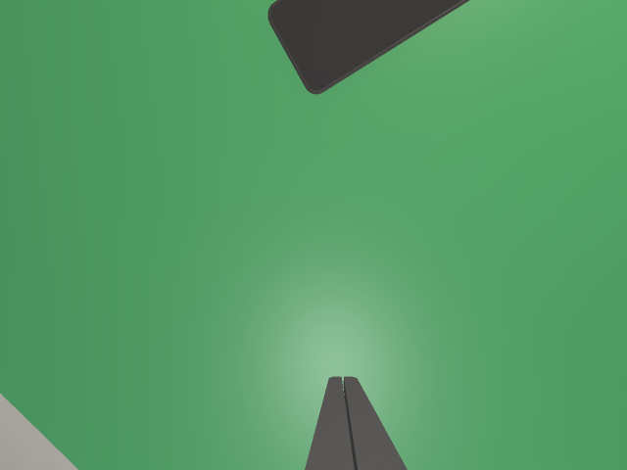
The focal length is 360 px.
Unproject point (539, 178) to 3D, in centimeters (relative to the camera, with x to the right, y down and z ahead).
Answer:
(18.7, -4.7, 29.9)

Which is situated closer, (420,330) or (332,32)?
(332,32)

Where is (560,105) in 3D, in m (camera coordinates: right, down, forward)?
(0.195, -0.102, 0.284)

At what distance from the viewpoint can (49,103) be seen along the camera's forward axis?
282mm

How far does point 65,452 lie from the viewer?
367mm

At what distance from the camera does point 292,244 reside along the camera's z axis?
0.312 metres

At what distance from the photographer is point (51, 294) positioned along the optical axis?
32.3 centimetres

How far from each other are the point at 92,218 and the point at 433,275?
29.8 cm

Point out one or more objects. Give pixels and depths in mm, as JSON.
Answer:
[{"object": "phone", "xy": [347, 33], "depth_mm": 263}]

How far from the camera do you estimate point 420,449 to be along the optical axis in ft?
1.205

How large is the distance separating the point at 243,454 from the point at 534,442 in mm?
295

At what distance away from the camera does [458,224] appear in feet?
1.011

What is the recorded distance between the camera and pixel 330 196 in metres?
0.302

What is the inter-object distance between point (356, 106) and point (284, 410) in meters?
0.290

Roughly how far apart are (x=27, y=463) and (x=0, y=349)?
5.492 ft

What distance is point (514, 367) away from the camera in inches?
13.53

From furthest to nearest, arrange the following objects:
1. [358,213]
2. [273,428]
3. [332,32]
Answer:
[273,428], [358,213], [332,32]

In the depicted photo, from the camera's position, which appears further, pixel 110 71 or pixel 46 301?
pixel 46 301
